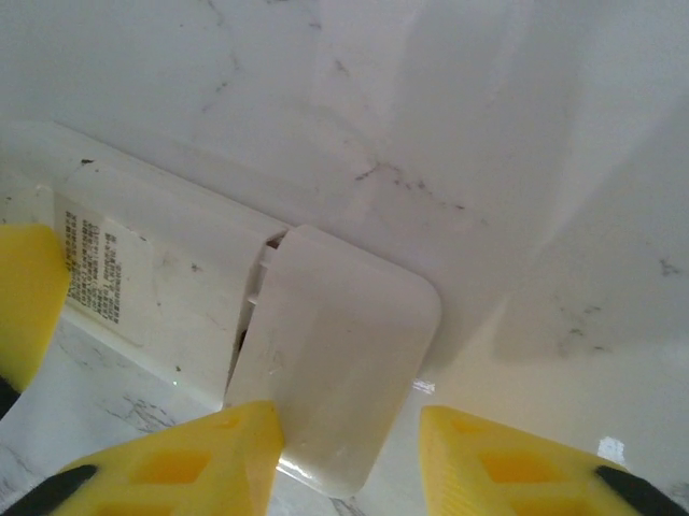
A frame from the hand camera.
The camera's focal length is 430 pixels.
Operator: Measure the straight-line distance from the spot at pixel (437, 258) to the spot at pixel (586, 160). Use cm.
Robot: 3.3 cm or so.
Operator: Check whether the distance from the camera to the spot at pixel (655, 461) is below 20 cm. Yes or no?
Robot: yes
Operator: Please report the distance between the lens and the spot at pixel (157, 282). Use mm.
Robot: About 101 mm.
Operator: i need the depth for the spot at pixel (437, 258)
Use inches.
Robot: Its depth is about 3.6 in.
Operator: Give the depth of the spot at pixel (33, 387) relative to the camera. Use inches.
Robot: Somewhere near 6.6 in.
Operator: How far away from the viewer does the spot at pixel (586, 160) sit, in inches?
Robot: Roughly 3.0 in.
